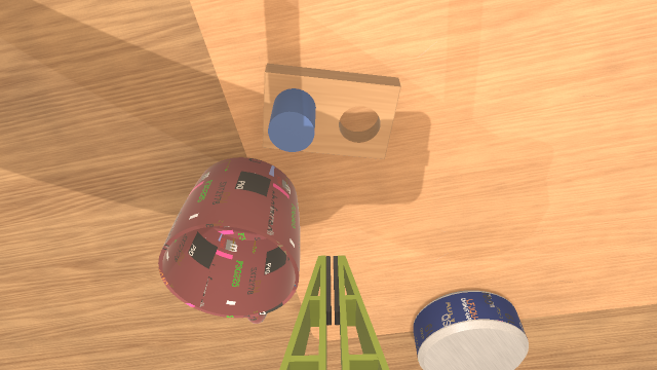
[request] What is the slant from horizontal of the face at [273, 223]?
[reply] 89 deg
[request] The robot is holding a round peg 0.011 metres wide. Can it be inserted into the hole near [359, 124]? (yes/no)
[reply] yes
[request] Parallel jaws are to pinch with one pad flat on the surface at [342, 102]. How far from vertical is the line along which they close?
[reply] 0 deg
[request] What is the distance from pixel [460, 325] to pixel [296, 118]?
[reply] 0.206 metres
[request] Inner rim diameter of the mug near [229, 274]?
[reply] 0.072 metres
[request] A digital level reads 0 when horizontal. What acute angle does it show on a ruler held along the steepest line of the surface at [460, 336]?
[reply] 2 deg
